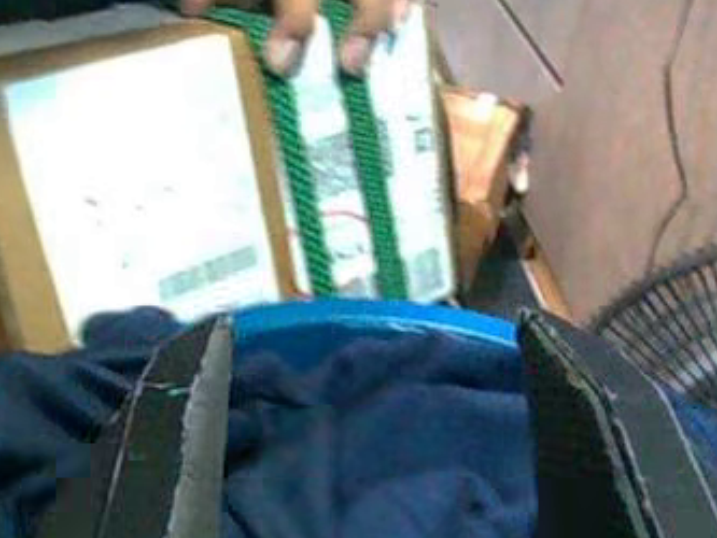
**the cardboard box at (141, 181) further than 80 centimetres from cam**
No.

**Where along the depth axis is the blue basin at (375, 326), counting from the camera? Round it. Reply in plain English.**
Close to 35 centimetres.

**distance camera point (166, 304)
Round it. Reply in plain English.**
It's roughly 36 centimetres from the lens.

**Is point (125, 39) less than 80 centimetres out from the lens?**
Yes.

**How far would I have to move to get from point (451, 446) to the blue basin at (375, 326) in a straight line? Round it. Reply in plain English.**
About 6 centimetres, straight-line.

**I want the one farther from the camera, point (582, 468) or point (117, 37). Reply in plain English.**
It's point (117, 37).

